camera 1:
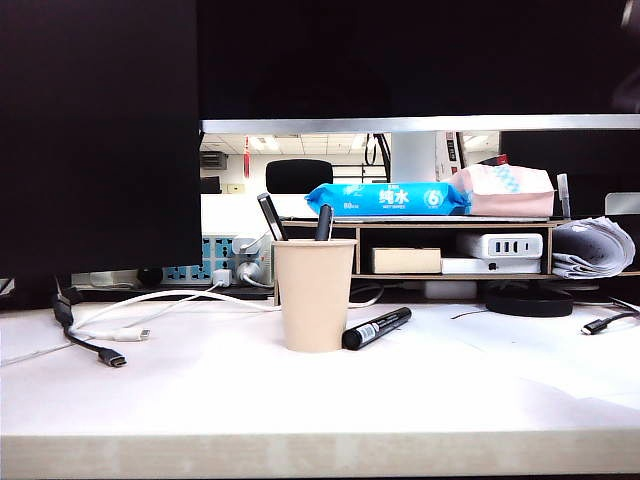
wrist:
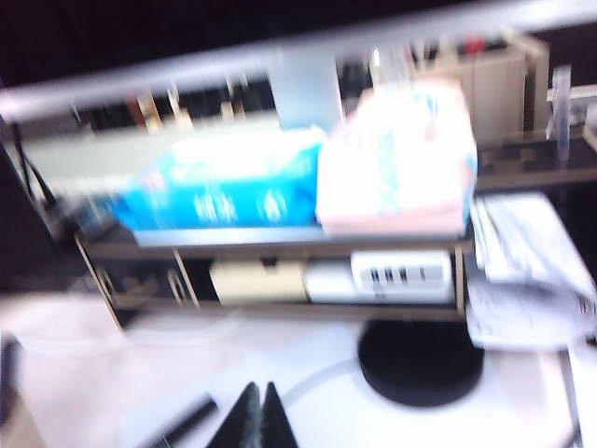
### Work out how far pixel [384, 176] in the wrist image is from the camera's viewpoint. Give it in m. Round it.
0.31

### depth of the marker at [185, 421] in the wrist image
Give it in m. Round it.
0.35

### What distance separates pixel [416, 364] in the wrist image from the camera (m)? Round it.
0.34

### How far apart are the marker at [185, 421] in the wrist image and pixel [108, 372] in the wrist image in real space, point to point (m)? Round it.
0.12

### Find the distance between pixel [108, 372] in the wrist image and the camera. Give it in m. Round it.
0.41

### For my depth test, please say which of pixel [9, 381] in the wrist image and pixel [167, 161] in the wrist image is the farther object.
pixel [167, 161] in the wrist image

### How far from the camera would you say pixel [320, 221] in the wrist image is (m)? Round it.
0.32

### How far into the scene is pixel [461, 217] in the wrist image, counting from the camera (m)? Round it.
0.30

